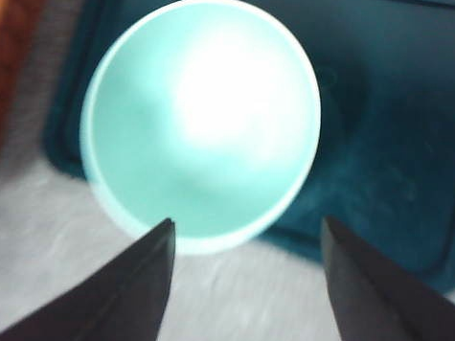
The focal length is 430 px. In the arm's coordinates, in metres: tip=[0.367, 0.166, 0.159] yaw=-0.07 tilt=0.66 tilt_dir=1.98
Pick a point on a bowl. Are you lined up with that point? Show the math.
Bowl: pixel (201, 120)
Spot straight below the gripper: (321, 226)
Error right in the picture ≈ -0.070 m
Error up in the picture ≈ 0.062 m
Picture right, in the arm's axes = (cos(yaw), sin(yaw)) = (cos(-0.07), sin(-0.07)) = (0.998, -0.070)
Picture up, in the arm's axes = (-sin(yaw), cos(yaw)) = (0.070, 0.998)
Move = error right × picture right + error up × picture up = -0.070 × (0.998, -0.070) + 0.062 × (0.070, 0.998) = (-0.066, 0.067) m
New position = tip + move = (0.367, 0.166) + (-0.066, 0.067) = (0.301, 0.233) m
Length of the move = √((-0.066)² + 0.067²) = 0.094 m
Lined up (within 0.02 m)? 0.094 ≥ 0.02, so no
